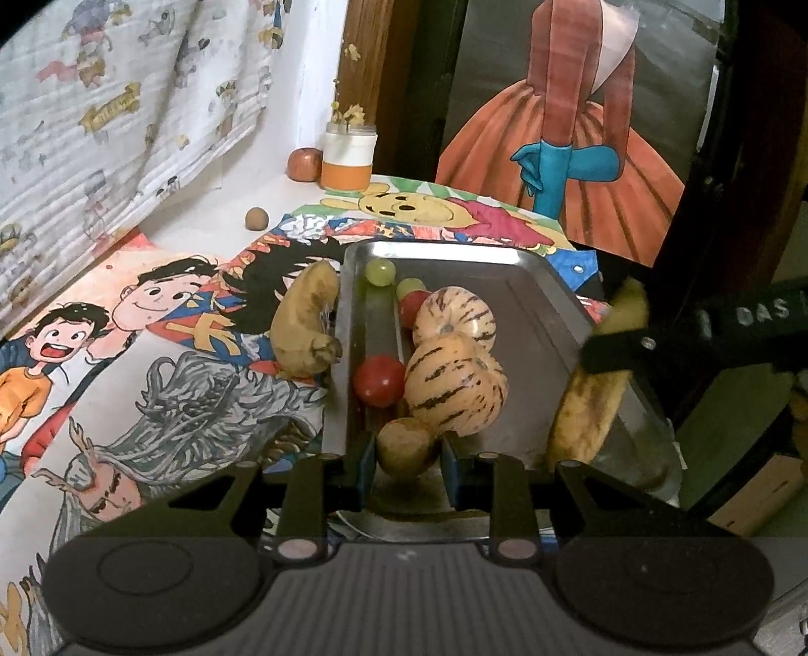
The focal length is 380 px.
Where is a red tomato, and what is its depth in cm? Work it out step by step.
Pixel: (380, 377)
Endpoints: (376, 407), (380, 355)
Size in the image = sqrt((380 - 376)^2 + (407 - 355)^2) = 52 px
Physical size: about 2.8 cm
Depth = focal length * physical size / size in the image = 380 * 2.8 / 52 = 20.5 cm
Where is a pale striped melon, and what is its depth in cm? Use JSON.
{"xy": [455, 388], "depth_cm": 16.4}
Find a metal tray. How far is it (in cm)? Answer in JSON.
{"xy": [543, 324], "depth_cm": 29.2}
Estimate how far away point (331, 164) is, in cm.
49.7
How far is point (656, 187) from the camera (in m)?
0.672
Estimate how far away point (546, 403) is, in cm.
22.2
